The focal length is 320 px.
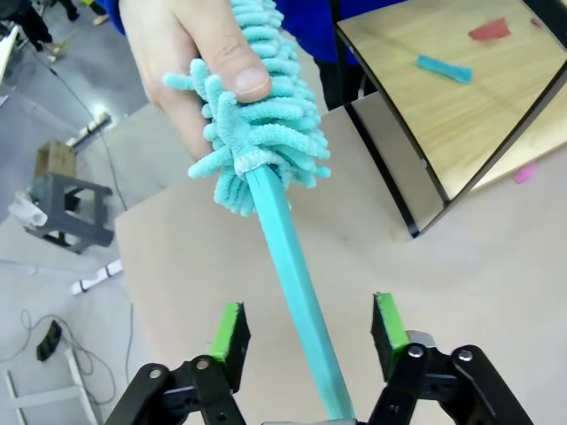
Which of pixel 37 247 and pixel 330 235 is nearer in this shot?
pixel 330 235

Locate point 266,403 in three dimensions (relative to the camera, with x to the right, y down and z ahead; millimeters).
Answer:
(-24, 235, 360)

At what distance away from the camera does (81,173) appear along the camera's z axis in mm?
1727

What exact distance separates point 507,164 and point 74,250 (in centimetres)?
189.3

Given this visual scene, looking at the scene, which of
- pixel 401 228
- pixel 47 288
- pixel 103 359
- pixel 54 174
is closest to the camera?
pixel 401 228

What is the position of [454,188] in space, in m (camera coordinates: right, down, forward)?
(0.125, -0.022, 0.215)

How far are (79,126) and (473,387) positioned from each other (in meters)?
2.387

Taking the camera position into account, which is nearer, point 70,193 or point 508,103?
point 508,103

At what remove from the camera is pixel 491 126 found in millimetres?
216

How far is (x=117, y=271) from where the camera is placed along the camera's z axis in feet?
4.712

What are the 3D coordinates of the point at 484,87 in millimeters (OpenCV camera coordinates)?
(171, -112, 224)

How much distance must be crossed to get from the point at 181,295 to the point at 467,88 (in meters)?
0.413

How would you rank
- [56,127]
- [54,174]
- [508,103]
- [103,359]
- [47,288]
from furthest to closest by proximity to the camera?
[56,127]
[47,288]
[103,359]
[54,174]
[508,103]

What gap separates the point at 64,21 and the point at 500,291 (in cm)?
395.2

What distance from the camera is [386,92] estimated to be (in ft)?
0.799

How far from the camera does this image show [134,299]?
433mm

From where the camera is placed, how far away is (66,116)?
6.255ft

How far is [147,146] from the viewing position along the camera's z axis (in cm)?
163.2

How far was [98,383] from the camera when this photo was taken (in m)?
1.377

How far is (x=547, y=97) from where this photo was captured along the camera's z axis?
0.081 m

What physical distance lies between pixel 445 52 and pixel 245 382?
0.430m

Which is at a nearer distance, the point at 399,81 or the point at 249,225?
the point at 399,81

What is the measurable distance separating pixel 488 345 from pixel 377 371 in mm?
143
